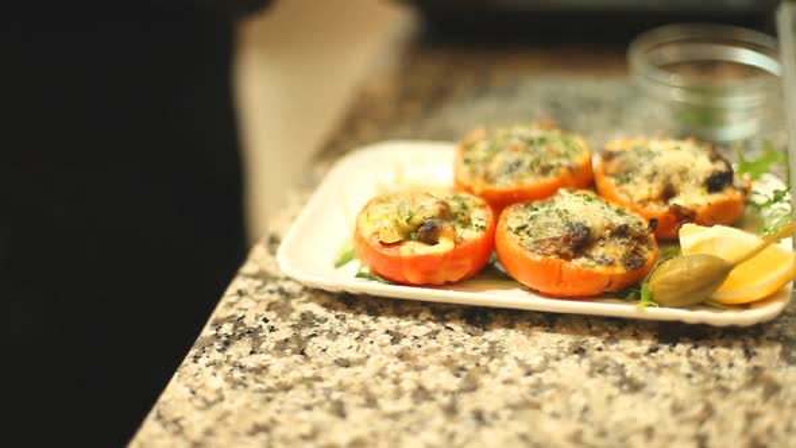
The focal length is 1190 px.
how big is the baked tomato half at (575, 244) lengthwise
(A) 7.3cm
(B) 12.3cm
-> A
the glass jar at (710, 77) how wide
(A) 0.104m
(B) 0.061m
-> A
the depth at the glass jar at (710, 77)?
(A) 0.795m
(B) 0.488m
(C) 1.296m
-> A
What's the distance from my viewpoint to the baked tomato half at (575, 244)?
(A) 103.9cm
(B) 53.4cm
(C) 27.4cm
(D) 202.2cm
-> B
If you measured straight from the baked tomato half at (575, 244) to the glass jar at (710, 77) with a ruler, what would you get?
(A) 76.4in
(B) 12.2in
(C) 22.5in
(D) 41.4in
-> B
